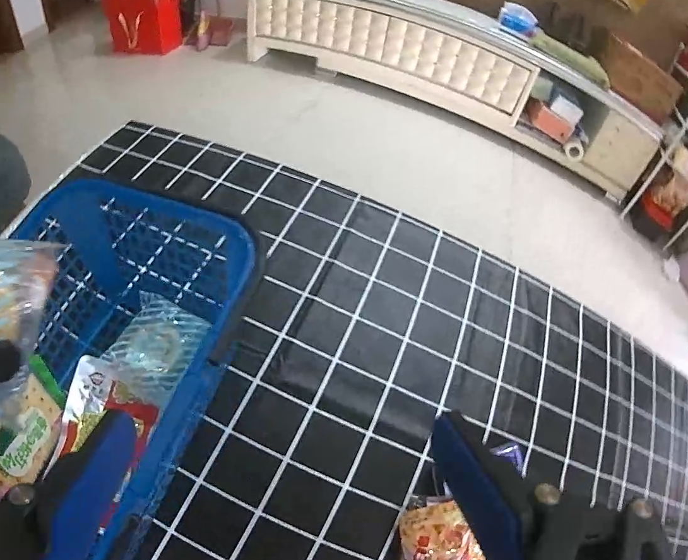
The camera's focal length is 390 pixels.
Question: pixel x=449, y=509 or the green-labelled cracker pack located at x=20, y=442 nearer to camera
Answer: the green-labelled cracker pack located at x=20, y=442

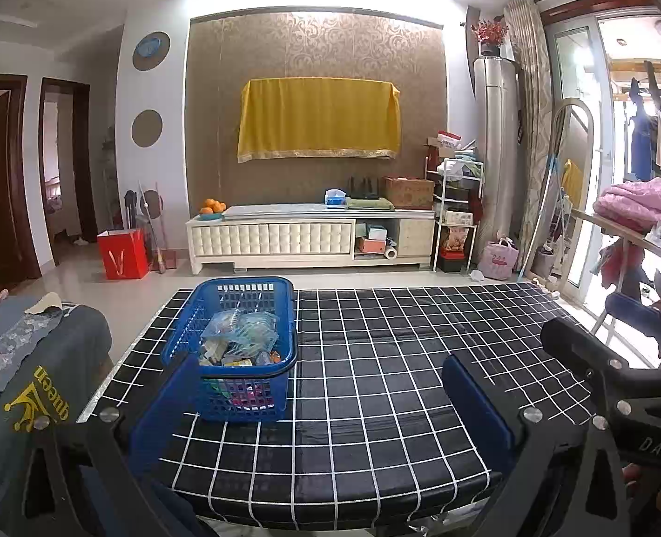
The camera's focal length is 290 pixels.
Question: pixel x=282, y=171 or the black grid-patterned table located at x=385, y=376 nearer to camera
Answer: the black grid-patterned table located at x=385, y=376

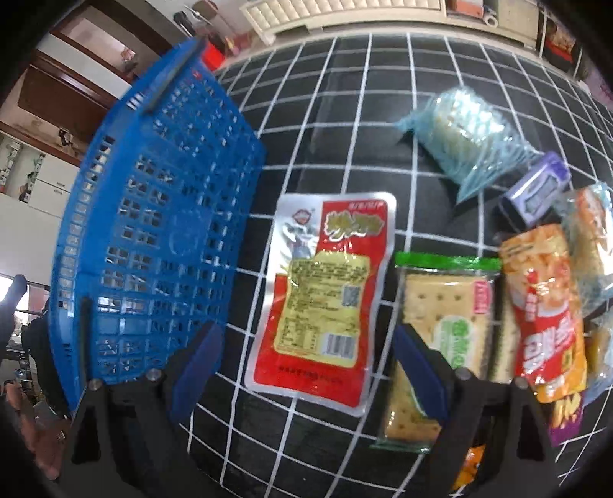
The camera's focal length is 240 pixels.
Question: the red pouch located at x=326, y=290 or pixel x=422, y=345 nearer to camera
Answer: pixel x=422, y=345

